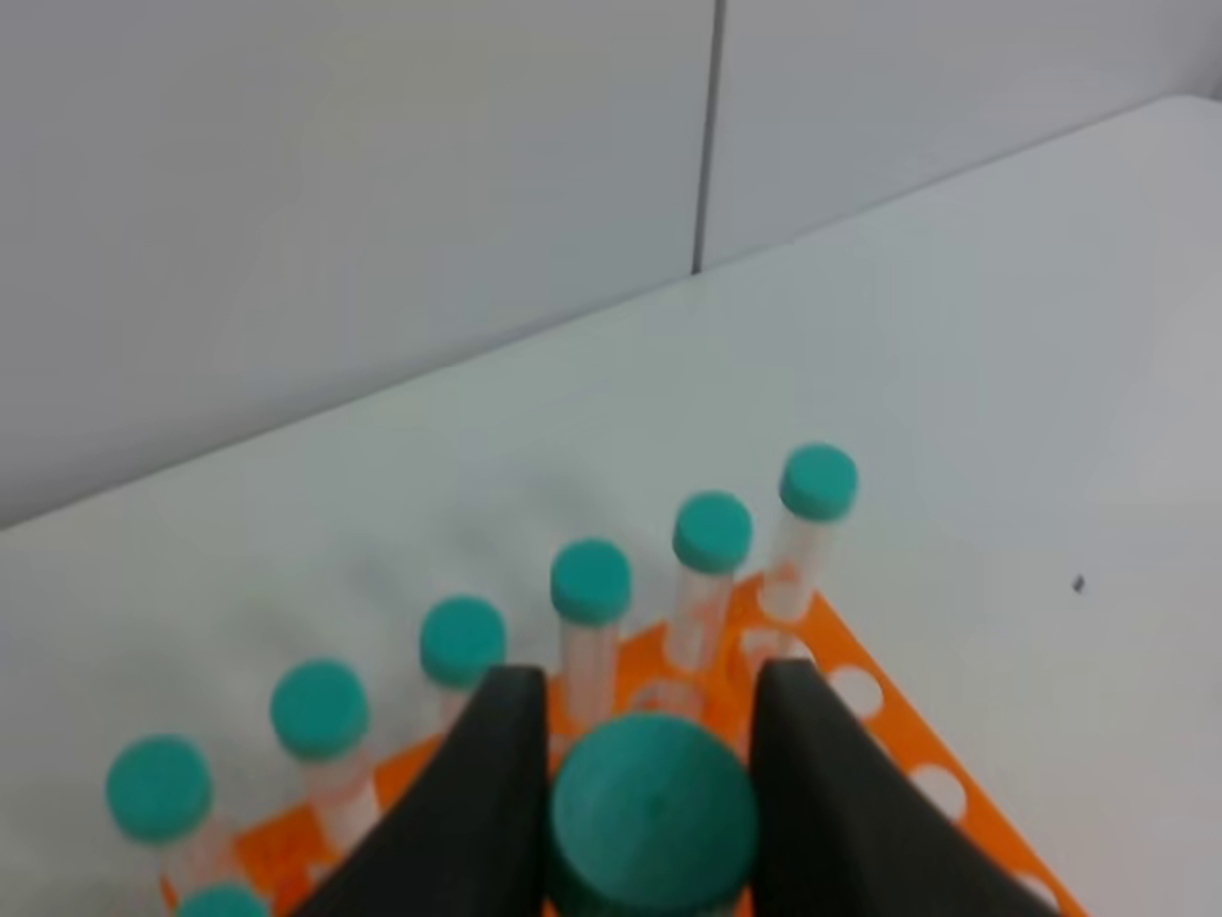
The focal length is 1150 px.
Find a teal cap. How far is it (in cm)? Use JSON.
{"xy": [159, 784], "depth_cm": 24.3}
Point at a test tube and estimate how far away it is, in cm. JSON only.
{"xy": [319, 707], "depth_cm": 25.6}
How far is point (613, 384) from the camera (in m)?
0.486
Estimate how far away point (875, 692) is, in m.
0.344
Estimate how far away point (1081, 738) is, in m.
0.385
